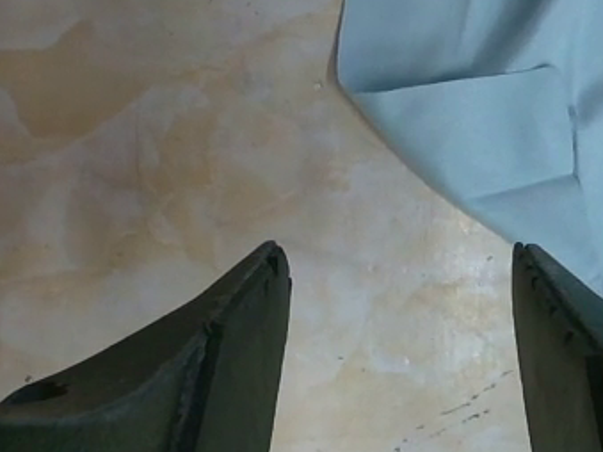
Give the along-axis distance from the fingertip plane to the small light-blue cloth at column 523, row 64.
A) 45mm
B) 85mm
B) 85mm
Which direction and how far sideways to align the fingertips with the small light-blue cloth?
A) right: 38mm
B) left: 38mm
A) right: 38mm
